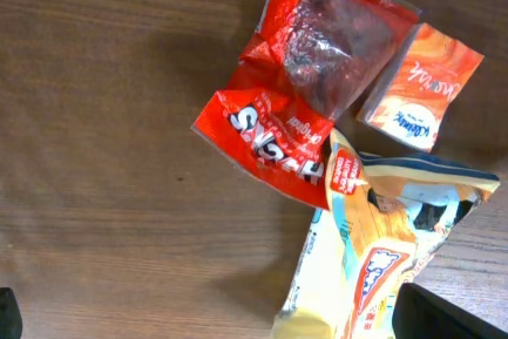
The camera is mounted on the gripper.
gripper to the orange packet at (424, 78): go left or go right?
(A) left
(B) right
(B)
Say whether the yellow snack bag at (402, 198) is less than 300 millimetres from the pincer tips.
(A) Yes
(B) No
(A)
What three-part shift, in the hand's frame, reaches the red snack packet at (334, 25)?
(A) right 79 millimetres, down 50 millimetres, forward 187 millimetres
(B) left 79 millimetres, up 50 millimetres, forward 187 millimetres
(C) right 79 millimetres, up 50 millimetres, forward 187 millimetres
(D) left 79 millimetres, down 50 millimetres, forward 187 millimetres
(C)
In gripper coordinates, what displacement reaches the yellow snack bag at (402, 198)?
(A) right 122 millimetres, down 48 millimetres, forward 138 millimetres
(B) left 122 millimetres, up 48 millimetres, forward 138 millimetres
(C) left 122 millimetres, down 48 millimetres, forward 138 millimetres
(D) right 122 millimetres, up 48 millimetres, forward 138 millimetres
(A)
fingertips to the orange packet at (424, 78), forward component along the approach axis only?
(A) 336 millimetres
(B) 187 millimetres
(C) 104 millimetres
(B)
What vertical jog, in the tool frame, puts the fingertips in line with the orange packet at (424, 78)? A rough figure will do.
up 17 millimetres
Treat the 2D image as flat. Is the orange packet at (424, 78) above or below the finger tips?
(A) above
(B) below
(A)
